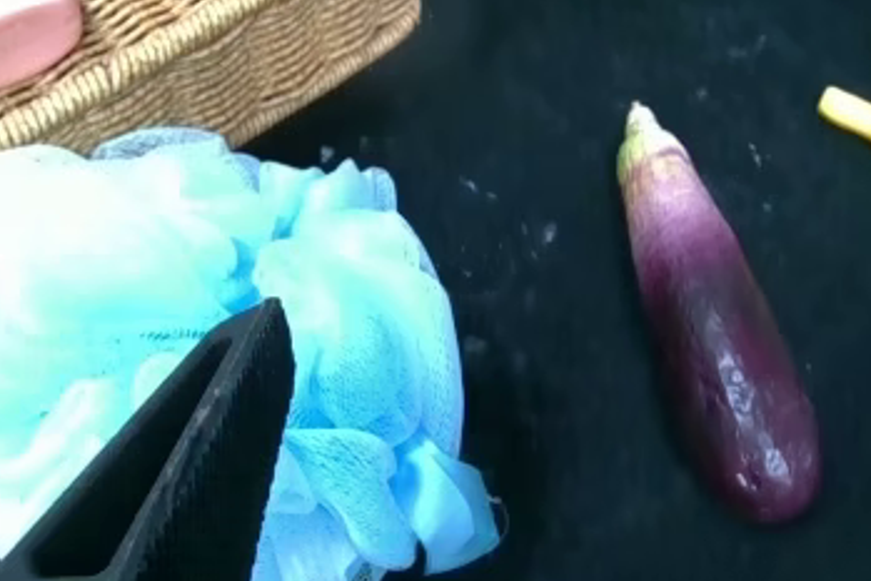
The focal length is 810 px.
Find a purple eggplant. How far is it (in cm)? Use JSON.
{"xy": [747, 417], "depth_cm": 25.8}
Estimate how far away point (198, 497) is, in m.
0.088
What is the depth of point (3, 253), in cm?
15.9
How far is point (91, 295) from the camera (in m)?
0.161
